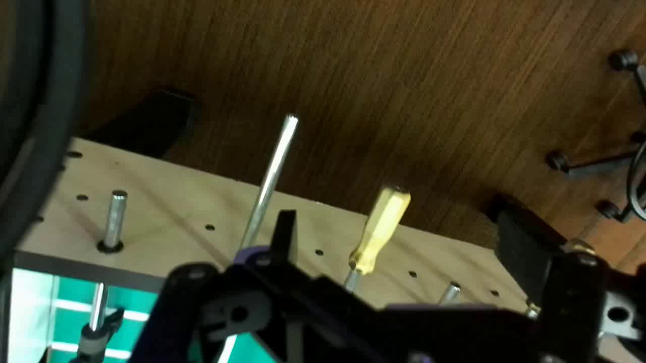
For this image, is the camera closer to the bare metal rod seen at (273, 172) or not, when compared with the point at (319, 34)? Yep.
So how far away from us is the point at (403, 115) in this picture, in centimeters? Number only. 128.4
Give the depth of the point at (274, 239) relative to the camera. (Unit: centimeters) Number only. 13.0
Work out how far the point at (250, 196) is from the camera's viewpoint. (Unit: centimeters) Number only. 65.4
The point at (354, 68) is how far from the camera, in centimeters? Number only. 119.0
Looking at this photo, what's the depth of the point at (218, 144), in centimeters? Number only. 124.2
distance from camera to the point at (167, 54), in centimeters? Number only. 110.7
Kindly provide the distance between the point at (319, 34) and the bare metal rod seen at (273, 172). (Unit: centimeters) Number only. 84.7
